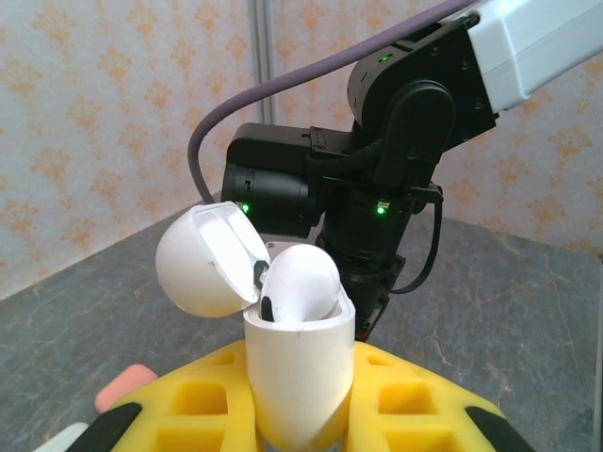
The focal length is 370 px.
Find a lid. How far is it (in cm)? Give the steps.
Pixel: (203, 264)
Edges: (182, 215), (240, 310)
Span in the image = √((240 − 182)² + (310 − 215)²) = 111 px
True span ≈ 1.9 cm
Distance from the camera = focal length × true span / span in the image = 370 × 1.9 / 111 = 6.3 cm
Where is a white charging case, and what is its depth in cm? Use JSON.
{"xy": [300, 380], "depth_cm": 6.1}
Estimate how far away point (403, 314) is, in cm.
48.9
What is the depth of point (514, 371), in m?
0.41
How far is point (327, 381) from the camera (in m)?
0.06
